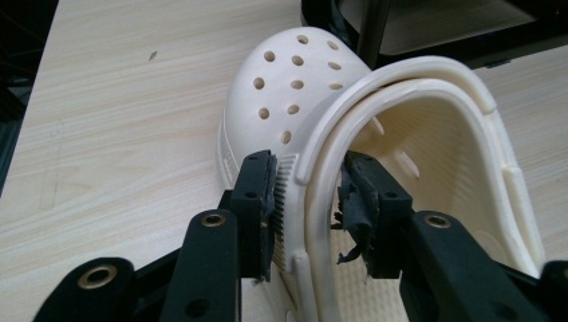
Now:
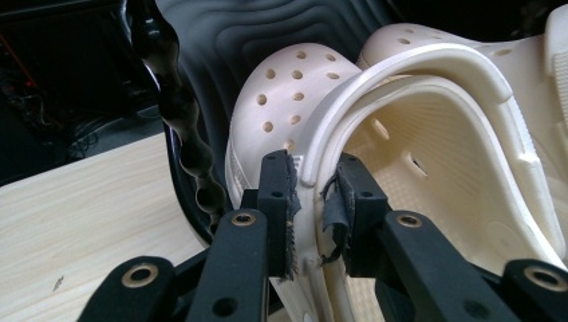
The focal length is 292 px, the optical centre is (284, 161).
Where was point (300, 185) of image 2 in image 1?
moved
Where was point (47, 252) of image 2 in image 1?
[137, 35]
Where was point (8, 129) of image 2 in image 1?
out of view
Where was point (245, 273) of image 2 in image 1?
on the gripper
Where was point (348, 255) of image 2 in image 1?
on the gripper
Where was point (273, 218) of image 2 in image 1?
on the gripper
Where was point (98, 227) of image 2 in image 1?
[185, 21]
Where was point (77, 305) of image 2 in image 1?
[175, 71]
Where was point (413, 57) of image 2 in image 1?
moved
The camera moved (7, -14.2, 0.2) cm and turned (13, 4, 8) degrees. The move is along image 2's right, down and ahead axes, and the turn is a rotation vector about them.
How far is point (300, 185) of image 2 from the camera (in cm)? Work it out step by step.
In image 1: it moved, so can't triangulate
Depth by eye ≈ 9.1 cm
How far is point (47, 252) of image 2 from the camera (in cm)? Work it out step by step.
In image 1: (137, 35)
Lens distortion: small
With the camera's turn undone = (137, 35) rotated by (-13, -4, -8) degrees = (109, 126)
Parallax in y = 126 − 252 = -126 px
Pixels from centre = 126 − 161 = -35 px
Depth = (focal length × move down − pixels from centre × move ahead) ÷ parallax = (292 × (-14.2) − (-35) × 0.2) ÷ (-126) = (-4146.4 − (-7)) ÷ (-126) = -4139.4 ÷ (-126) = 32.9 cm
